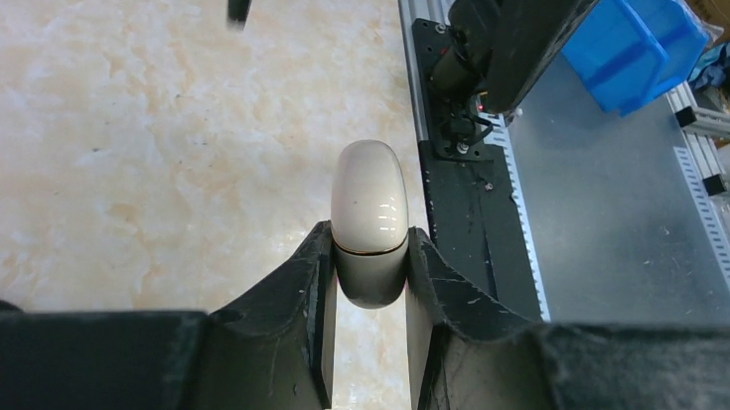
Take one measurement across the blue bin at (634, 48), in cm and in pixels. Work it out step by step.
Physical span ≈ 18.9 cm
Edge pixels: (584, 85), (682, 3)
Apparent span = √((682 − 584)² + (85 − 3)²) = 128 px
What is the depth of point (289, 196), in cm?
39.6
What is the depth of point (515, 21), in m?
0.14
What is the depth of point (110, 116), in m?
0.36
